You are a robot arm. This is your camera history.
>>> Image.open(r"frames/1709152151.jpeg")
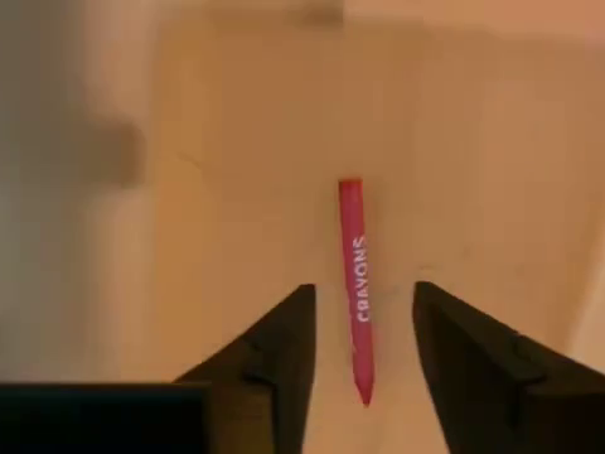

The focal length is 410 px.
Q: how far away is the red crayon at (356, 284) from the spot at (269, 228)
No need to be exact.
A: Best guess: 4 cm.
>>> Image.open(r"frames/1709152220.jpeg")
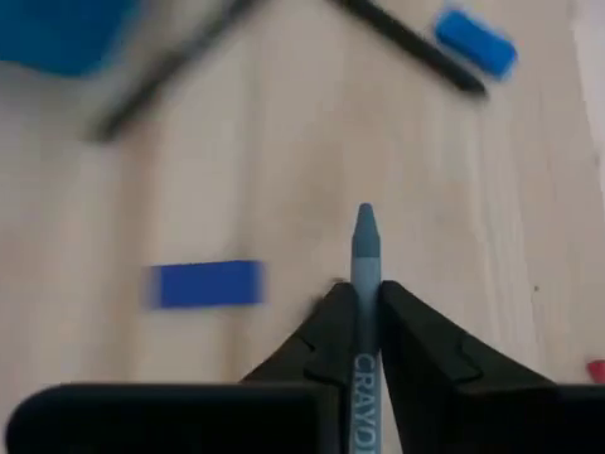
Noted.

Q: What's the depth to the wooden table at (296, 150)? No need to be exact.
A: Maybe 21 cm.
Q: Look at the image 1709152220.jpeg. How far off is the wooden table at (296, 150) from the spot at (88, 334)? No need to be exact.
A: Approximately 13 cm.
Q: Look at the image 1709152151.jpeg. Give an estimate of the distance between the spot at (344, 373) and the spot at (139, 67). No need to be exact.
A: Approximately 13 cm.
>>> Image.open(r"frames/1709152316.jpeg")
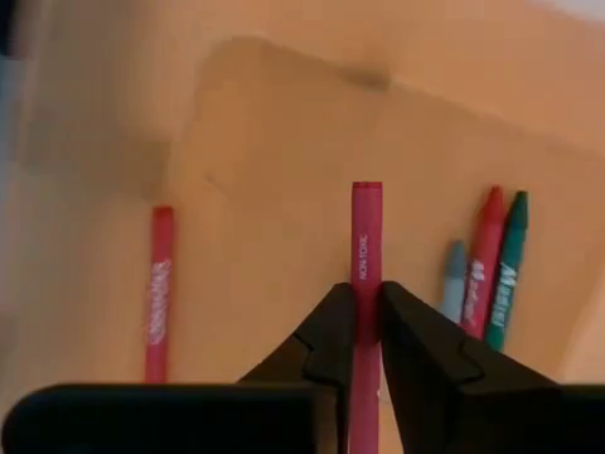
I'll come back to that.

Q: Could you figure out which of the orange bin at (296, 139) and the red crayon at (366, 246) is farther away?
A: The orange bin, I'd say.
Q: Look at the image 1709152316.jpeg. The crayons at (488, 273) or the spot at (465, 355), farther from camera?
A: the crayons at (488, 273)
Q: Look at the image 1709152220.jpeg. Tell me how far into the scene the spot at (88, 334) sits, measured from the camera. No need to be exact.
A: 18 cm or so.
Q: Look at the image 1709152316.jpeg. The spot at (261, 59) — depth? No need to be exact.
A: It's about 14 cm away.
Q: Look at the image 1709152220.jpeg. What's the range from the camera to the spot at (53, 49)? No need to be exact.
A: Around 20 cm.
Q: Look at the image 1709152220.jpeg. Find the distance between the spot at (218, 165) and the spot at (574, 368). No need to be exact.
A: Estimated: 19 cm.
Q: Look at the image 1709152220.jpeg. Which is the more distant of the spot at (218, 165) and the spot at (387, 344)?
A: The spot at (218, 165) is the more distant one.
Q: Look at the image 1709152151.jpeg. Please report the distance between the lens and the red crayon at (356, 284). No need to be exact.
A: Roughly 14 cm.
